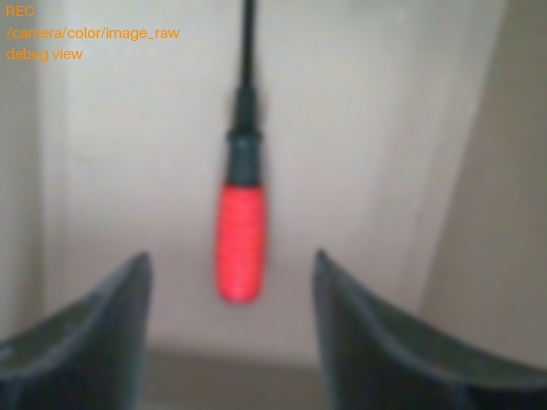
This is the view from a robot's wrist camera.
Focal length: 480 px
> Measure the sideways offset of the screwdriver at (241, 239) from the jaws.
Right by 4 millimeters
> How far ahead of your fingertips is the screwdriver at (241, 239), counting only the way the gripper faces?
45 millimeters
